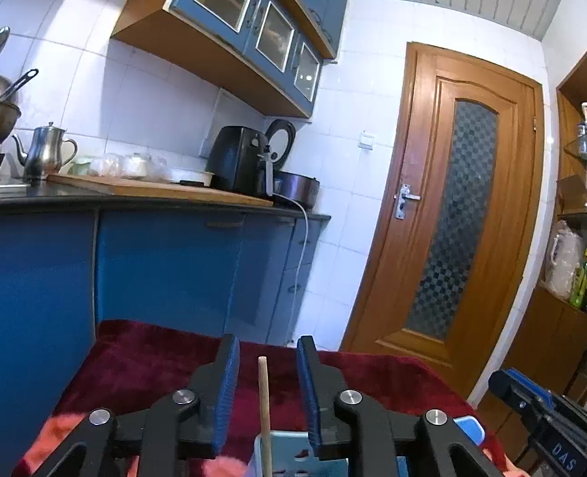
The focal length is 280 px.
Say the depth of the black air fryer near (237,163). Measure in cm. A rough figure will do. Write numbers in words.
One hundred six centimetres.
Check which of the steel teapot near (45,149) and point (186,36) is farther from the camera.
Point (186,36).
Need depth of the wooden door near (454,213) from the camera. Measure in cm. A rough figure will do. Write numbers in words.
One hundred twenty-seven centimetres.
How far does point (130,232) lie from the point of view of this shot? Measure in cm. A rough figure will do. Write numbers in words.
Forty-seven centimetres.
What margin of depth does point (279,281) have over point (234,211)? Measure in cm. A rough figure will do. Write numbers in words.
Forty-five centimetres.
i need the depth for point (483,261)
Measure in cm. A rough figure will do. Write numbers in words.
One hundred twenty-two centimetres.
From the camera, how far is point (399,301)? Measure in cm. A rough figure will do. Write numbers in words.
One hundred thirty-eight centimetres.
